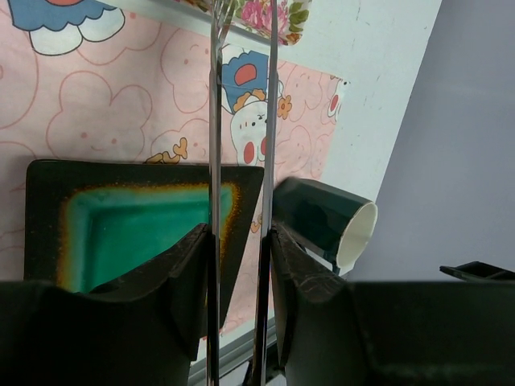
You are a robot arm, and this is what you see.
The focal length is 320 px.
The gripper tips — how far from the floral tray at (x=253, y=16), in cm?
21.7 cm
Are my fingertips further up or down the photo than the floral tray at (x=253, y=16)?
down
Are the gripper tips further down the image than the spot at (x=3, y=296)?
no
